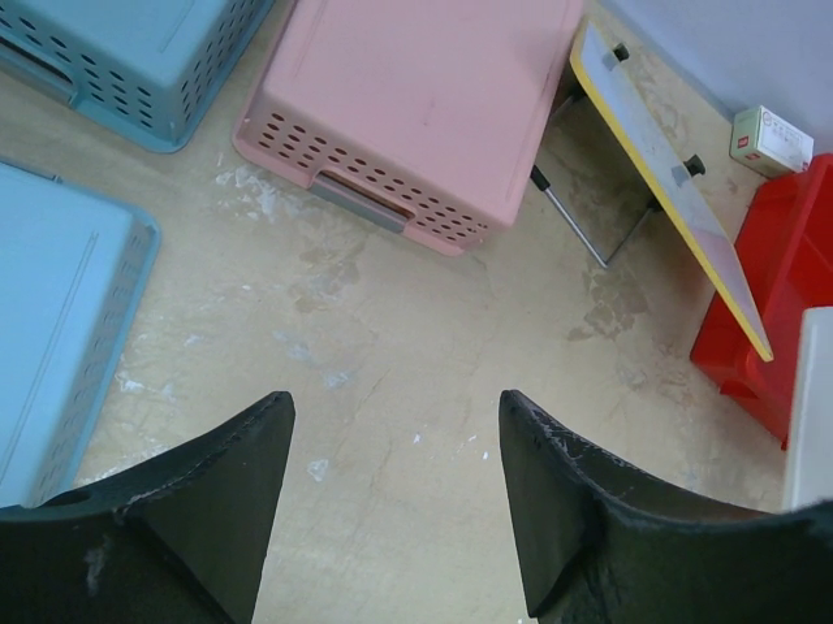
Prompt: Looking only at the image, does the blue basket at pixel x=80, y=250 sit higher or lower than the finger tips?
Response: higher

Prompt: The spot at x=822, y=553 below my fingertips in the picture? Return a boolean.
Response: true

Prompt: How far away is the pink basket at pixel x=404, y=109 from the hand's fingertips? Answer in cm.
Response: 24.1 centimeters

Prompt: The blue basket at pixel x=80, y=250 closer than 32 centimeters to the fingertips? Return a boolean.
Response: true

